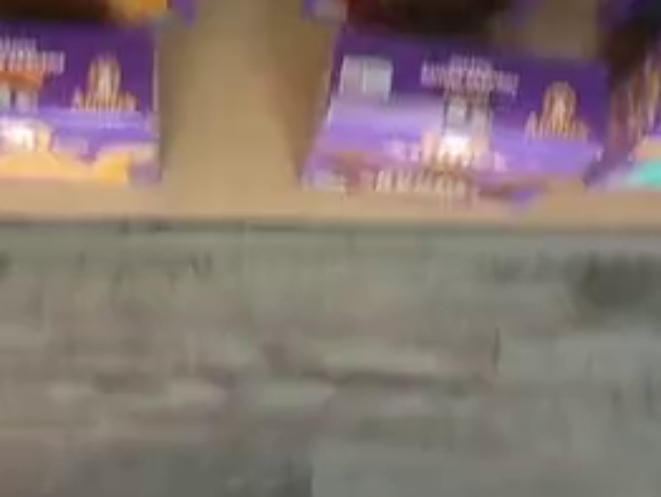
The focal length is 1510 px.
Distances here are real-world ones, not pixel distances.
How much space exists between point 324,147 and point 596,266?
10.94 inches

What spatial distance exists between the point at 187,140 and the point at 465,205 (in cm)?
18.0

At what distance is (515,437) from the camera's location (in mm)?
1012

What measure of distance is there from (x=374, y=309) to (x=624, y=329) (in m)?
0.166

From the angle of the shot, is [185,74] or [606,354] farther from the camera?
[606,354]

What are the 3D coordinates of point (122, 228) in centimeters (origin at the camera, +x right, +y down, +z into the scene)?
(-13.8, -1.3, 100.3)

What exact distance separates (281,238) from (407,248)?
3.33 inches

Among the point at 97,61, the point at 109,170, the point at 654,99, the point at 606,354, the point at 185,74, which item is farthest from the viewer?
the point at 606,354

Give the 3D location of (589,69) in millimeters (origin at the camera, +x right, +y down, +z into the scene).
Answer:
(128, -89, 764)

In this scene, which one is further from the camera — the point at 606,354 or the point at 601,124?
the point at 606,354

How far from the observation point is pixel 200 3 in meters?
0.948

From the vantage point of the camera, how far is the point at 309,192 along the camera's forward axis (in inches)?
37.05

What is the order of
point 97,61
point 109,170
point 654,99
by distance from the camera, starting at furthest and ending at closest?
point 109,170, point 654,99, point 97,61

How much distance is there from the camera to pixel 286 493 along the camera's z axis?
3.265ft

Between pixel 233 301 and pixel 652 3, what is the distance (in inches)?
12.80

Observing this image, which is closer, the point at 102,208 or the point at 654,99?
the point at 654,99

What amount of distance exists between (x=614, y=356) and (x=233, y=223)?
268 mm

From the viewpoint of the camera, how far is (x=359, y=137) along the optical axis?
79.9 cm

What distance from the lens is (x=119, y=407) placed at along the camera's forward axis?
0.992 metres

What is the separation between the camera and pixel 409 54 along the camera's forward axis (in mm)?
759

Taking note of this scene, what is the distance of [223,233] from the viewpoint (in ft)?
3.313

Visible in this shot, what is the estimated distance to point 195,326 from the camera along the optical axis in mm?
1002

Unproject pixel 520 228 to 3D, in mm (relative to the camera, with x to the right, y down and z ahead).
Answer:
(127, -14, 1024)
